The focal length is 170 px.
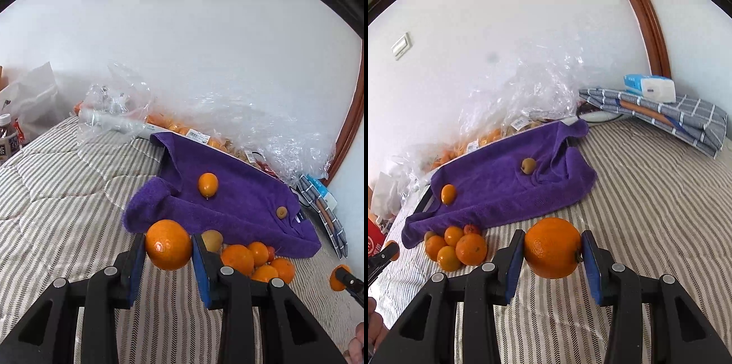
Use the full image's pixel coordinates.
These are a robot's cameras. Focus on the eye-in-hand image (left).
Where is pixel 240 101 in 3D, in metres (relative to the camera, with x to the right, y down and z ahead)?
(0.179, -0.241, 0.455)

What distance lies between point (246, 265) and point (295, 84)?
1.948 feet

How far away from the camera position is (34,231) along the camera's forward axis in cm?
11.5

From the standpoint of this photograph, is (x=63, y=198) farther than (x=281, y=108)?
No

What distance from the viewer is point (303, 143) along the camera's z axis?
1.286 ft

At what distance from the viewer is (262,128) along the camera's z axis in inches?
18.25

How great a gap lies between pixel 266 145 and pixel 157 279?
468 millimetres

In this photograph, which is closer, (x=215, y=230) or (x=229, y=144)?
(x=215, y=230)

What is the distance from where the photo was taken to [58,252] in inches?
4.53

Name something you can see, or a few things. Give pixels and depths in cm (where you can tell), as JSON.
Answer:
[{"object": "bottle", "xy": [4, 139]}, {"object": "yellow-green fruit", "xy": [212, 240], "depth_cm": 17.5}, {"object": "purple towel", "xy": [241, 207], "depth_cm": 28.1}]

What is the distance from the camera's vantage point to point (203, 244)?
99mm

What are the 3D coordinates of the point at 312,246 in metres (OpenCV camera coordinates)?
(0.234, 0.106, 0.223)

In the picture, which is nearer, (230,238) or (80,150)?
(230,238)

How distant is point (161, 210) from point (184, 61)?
1.428ft

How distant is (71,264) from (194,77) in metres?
0.501

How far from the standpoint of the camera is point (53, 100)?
0.334m

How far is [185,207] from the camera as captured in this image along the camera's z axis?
0.588 ft

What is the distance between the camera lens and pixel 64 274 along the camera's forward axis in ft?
0.337
